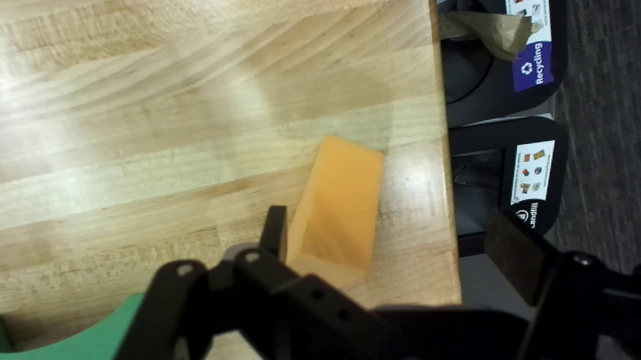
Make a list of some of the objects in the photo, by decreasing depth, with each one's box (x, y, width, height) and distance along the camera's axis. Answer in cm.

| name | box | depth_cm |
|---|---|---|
| black recycling bin | [438, 0, 129, 128] | 70.5 |
| brown paper | [439, 11, 101, 51] | 64.4 |
| orange block | [286, 136, 97, 151] | 18.5 |

